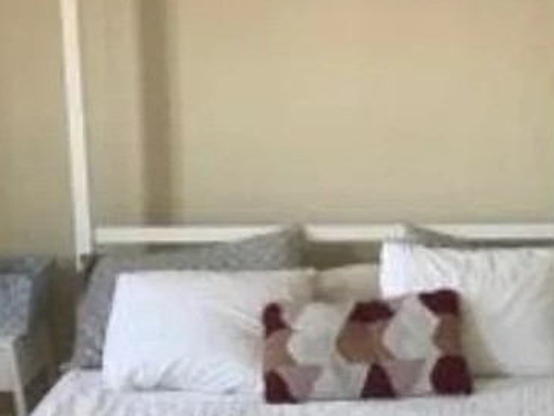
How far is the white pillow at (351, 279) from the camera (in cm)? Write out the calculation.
Endpoints: (315, 284), (379, 280)
True span ≈ 17.9 cm
Span in the image = √((379 - 315)² + (284 - 280)²) = 64 px
Focal length ≈ 1310 px
Depth = focal length · true span / span in the image = 1310 · 17.9 / 64 = 366.4 cm
